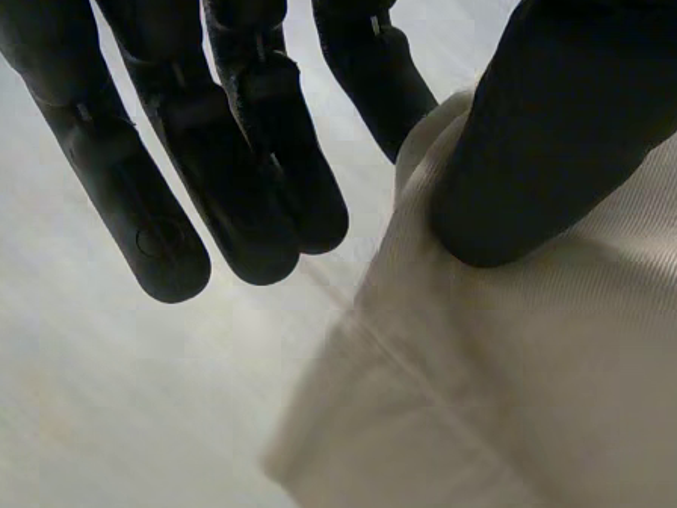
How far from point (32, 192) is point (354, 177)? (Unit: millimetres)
411 mm
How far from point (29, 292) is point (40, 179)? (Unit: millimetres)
182 mm
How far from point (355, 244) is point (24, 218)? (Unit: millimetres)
413 mm
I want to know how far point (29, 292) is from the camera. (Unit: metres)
0.660 m
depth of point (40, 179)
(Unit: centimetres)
76.9 cm
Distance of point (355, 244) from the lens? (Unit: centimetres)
65.9 cm
